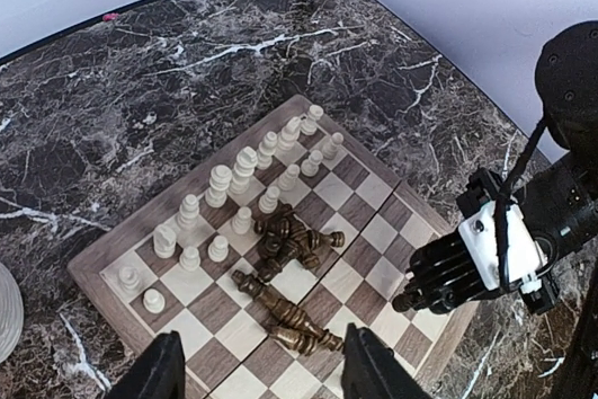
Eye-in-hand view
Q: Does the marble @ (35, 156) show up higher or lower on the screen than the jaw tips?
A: In the picture, the marble @ (35, 156) appears higher than the jaw tips.
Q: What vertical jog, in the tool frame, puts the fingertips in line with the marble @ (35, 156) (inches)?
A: It's 2.3 in down in the gripper's frame.
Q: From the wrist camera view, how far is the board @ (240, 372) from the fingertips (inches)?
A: I'd put it at 7.5 in.
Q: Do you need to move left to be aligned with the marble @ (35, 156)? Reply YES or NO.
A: YES
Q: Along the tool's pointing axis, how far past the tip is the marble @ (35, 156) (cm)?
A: 23.6 cm more.
